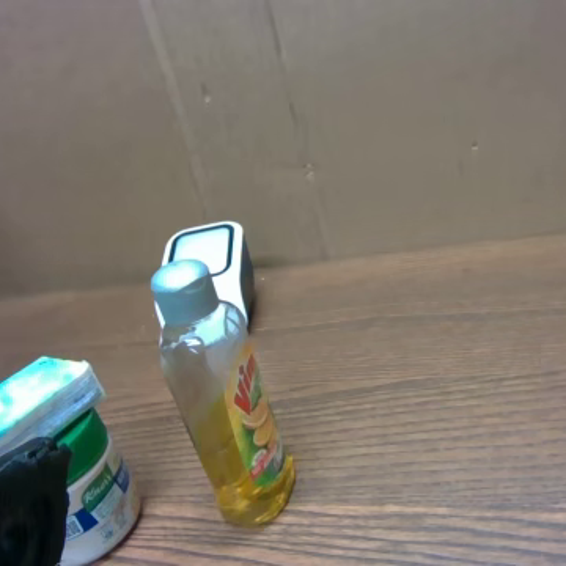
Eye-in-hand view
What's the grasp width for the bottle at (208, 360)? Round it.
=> Around 5 cm.
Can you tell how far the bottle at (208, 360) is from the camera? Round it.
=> Around 26 cm.
